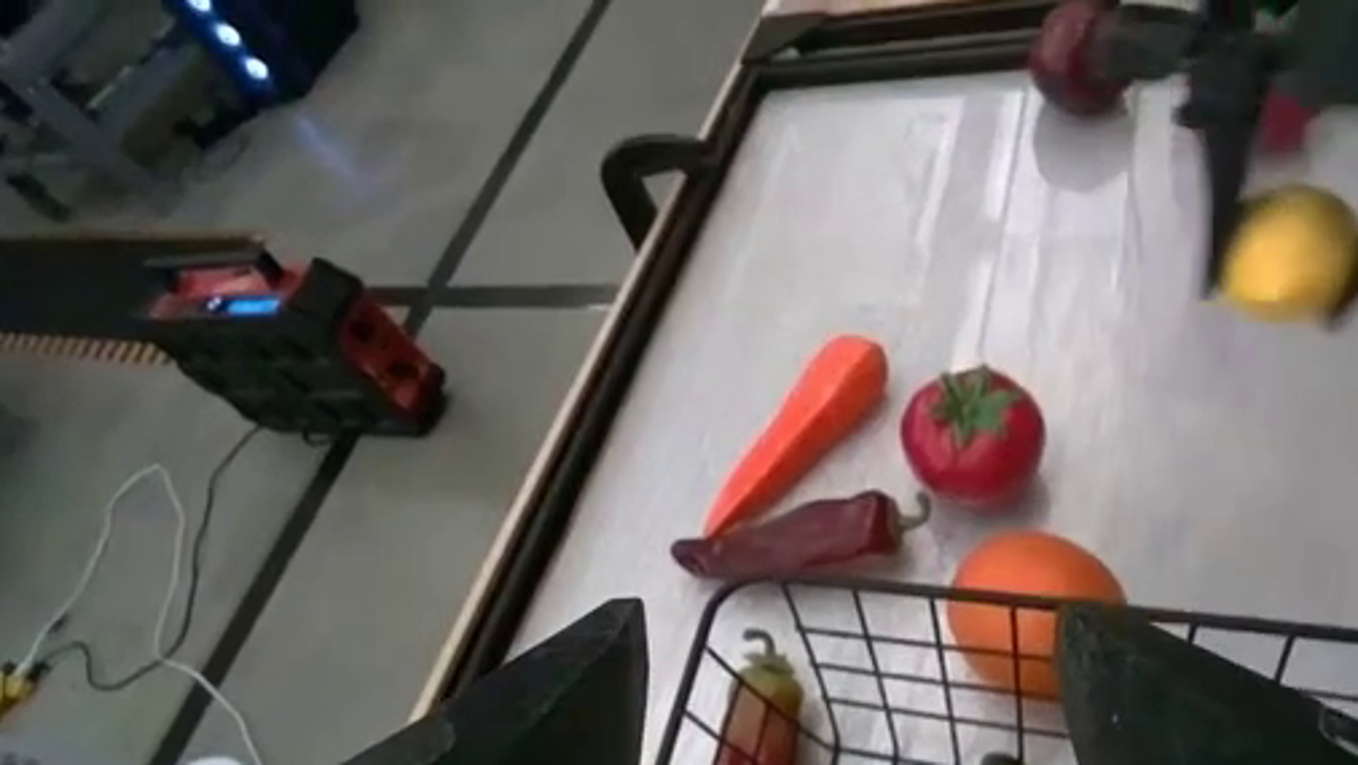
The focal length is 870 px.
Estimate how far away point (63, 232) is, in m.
2.97
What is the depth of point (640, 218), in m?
0.70
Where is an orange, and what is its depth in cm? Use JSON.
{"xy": [1026, 562], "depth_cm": 36.2}
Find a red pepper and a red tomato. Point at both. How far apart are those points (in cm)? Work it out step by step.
Red pepper: at (758, 736), depth ≈ 39.1 cm
Red tomato: at (972, 417), depth ≈ 41.8 cm
Offset across the image ≈ 17.8 cm
Depth offset = 41.8 − 39.1 = 2.7 cm
Distance = √(offset across the image² + depth offset²) = √(17.8² + 2.7²) = 18.0 cm
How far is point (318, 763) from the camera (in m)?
1.52
